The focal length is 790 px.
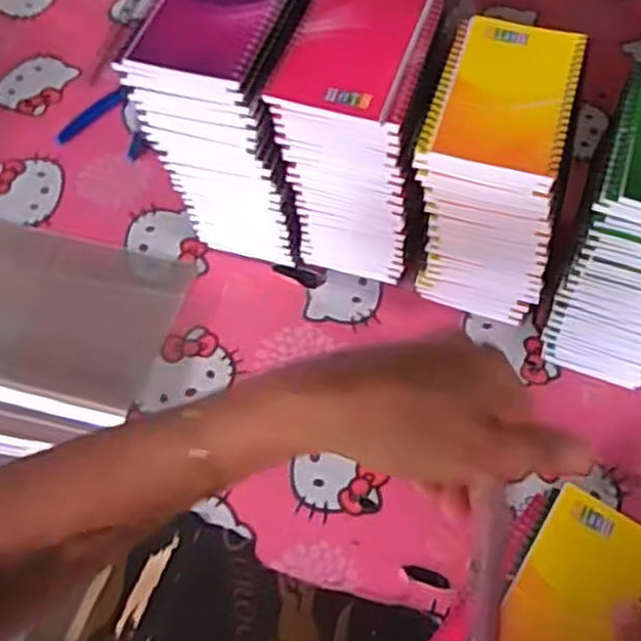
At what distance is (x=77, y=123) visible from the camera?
0.821m

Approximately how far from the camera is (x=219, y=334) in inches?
27.05

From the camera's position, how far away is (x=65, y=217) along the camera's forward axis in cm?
77.4

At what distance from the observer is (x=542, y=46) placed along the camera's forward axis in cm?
52.1

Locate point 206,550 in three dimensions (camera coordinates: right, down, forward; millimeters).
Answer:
(-77, 162, 605)

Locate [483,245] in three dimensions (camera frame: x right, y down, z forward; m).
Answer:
(0.124, -0.058, 0.576)

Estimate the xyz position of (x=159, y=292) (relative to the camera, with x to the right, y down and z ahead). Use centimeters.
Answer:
(-13.5, -2.9, 71.2)

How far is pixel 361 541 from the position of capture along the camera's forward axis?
1.951 feet

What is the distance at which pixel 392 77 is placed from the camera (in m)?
0.513

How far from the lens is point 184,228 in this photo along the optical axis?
2.435 ft

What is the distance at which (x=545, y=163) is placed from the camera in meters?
0.478

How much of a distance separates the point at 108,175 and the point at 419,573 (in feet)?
1.523

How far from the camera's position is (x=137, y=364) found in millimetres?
690

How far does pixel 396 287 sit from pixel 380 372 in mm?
355

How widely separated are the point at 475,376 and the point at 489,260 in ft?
0.860

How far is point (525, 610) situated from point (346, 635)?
0.126m
